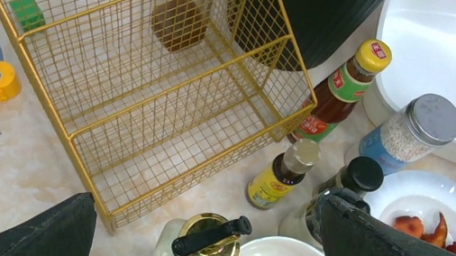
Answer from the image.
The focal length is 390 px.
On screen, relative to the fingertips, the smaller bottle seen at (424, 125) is higher.
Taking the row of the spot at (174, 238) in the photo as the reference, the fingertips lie above it.
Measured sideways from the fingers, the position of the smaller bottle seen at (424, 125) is 23cm right.
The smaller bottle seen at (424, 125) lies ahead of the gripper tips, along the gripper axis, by 20cm.
